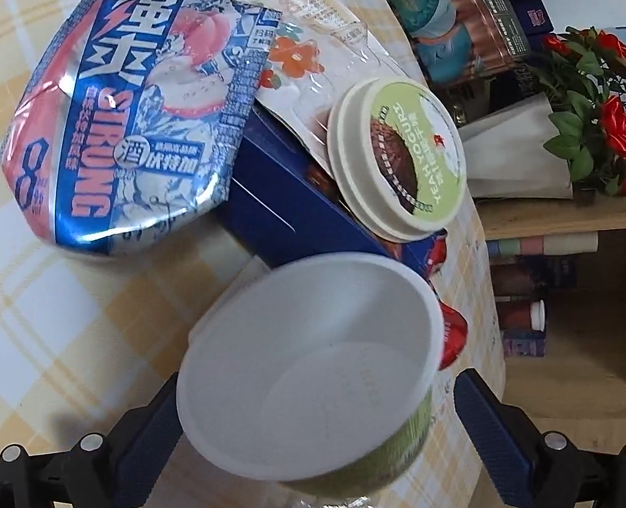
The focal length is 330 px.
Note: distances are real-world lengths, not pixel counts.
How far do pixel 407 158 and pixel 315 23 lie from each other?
0.109 meters

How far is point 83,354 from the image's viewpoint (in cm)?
9.7

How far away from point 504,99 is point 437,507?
0.729 meters

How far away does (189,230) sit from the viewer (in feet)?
0.452

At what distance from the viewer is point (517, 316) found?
22.84 inches

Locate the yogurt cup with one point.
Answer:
(309,379)

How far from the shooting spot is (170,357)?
12.4 cm

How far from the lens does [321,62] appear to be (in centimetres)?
16.0

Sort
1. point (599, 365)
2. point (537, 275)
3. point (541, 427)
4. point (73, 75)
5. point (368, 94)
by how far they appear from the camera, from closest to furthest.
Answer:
point (73, 75) → point (368, 94) → point (599, 365) → point (541, 427) → point (537, 275)

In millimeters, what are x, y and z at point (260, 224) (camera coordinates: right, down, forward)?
(-21, -12, 133)

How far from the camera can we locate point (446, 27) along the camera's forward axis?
344 millimetres

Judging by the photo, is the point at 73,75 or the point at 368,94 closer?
the point at 73,75

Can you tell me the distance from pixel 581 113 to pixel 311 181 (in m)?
0.402

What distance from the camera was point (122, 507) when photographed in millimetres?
51

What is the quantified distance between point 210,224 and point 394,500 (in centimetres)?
29.3

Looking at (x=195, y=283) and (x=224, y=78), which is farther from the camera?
(x=195, y=283)

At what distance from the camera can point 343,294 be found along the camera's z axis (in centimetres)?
10.9

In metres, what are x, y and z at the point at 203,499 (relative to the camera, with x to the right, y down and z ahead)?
(-0.054, 0.117, 0.120)
